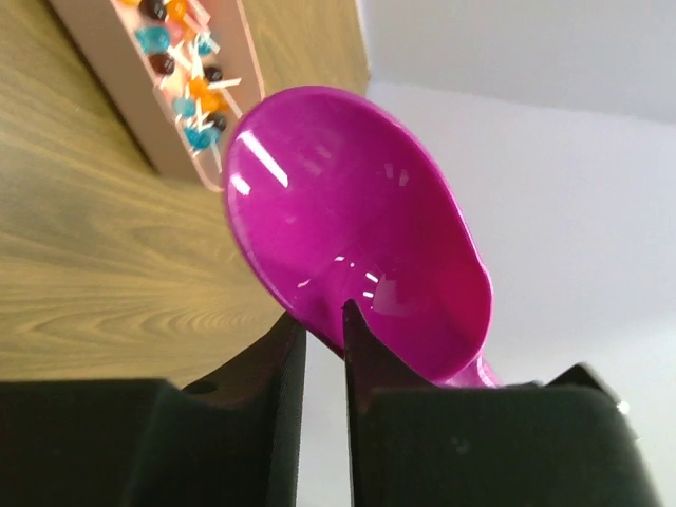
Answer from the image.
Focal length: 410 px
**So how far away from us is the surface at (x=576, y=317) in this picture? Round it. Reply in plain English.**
75 centimetres from the camera.

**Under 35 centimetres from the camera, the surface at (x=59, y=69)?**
Yes

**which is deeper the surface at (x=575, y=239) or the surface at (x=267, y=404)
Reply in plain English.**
I'd go with the surface at (x=575, y=239).

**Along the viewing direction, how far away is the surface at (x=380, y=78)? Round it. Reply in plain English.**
Looks like 88 centimetres.

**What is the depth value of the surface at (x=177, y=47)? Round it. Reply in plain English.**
Looks like 27 centimetres.

